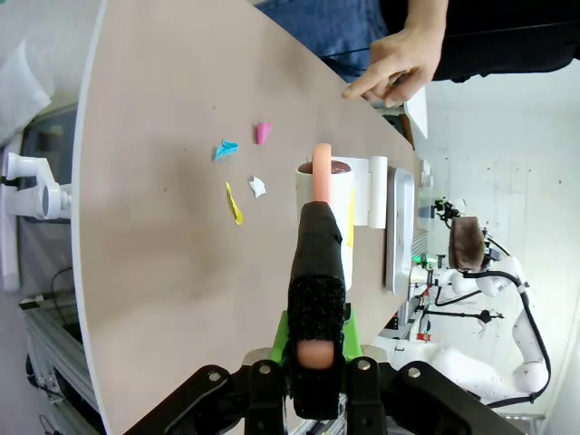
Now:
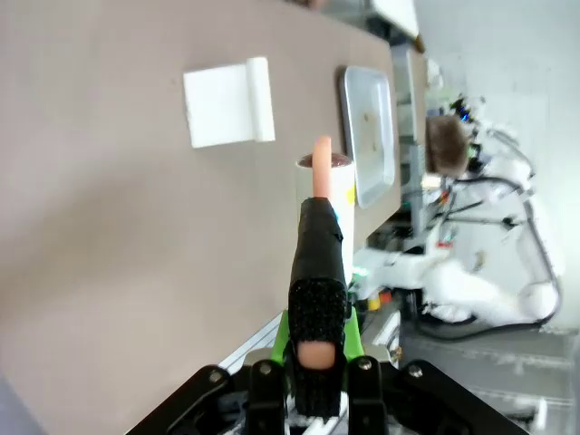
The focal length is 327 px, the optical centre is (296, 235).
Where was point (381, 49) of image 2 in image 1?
[409, 152]
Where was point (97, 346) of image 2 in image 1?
hidden
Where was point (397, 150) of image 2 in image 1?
[411, 245]
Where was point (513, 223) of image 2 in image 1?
[491, 315]
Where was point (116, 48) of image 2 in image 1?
[279, 112]
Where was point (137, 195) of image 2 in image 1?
[275, 259]
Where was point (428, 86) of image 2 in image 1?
[421, 186]
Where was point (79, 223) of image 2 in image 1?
[233, 276]
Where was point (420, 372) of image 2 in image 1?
on the gripper
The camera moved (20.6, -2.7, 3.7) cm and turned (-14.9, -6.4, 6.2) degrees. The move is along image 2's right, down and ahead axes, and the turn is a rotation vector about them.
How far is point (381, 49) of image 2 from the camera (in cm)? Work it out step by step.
In image 1: (409, 152)
Lens distortion: too large to triangulate
Depth: about 92.1 cm
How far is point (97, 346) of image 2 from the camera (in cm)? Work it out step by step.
In image 1: hidden, so can't triangulate
Depth: about 32.4 cm
